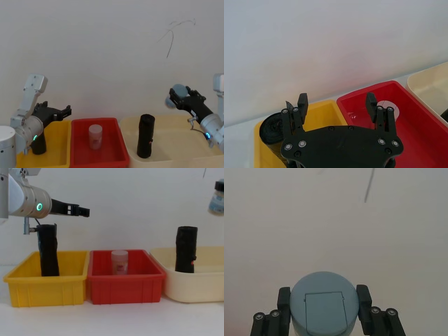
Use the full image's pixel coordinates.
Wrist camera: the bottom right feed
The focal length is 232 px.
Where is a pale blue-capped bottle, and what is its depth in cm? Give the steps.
Pixel: (321, 304)
Endpoints: (289, 306), (358, 306)
Size in pixels = 358 - 289 = 69 px
Actual size ≈ 4.4 cm
Depth = focal length * actual size / size in pixels = 232 * 4.4 / 69 = 14.8 cm
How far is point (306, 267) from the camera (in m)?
0.414
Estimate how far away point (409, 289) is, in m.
0.399
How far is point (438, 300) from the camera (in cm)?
39.7
